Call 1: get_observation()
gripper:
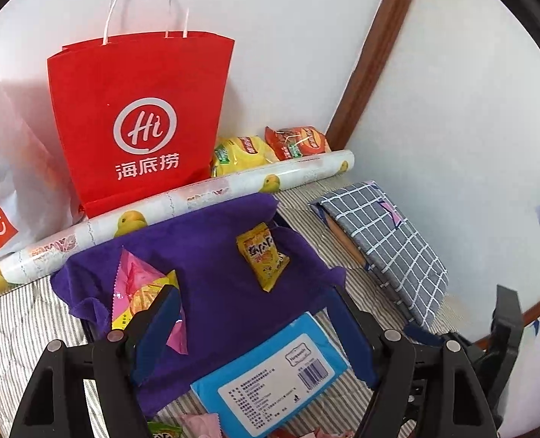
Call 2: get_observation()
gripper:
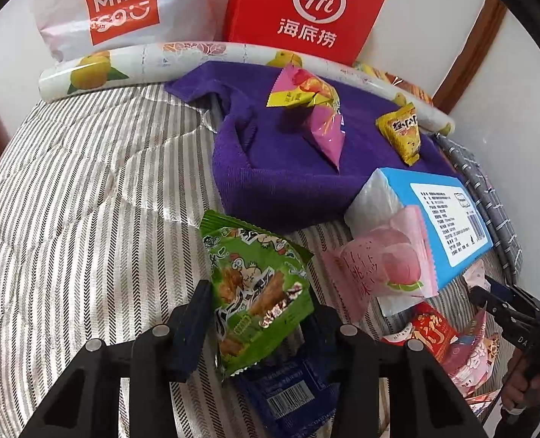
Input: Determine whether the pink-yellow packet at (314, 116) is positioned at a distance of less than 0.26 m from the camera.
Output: Yes
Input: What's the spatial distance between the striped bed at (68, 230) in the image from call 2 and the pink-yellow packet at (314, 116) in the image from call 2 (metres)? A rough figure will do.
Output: 0.21 m
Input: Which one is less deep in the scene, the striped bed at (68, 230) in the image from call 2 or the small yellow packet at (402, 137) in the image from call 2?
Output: The striped bed
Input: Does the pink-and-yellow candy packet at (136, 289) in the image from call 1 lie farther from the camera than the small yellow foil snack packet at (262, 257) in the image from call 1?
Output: No
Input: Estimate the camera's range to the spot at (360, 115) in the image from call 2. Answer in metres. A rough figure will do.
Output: 0.31 m
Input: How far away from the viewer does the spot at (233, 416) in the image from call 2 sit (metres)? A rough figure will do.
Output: 0.09 m
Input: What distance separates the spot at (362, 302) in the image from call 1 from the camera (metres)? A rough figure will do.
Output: 0.35 m
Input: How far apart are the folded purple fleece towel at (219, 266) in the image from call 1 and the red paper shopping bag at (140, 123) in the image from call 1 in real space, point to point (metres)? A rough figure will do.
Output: 0.22 m
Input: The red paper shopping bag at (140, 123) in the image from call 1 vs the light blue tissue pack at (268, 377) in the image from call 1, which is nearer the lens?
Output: The light blue tissue pack
